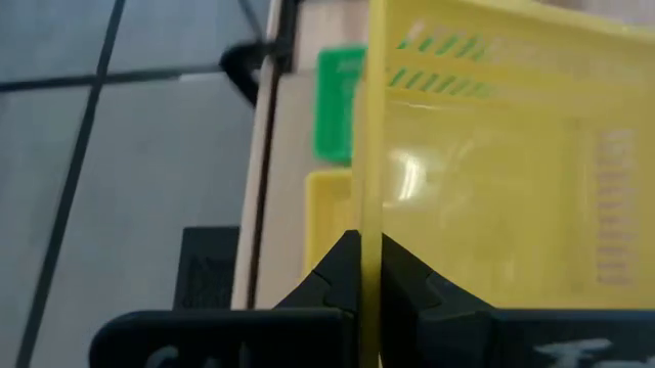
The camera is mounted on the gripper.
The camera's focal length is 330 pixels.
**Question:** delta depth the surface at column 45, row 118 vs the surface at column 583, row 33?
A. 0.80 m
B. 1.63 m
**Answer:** B

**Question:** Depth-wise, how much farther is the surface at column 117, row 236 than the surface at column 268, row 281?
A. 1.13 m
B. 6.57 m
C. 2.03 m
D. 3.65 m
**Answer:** A

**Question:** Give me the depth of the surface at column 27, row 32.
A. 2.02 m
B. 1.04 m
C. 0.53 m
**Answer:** A

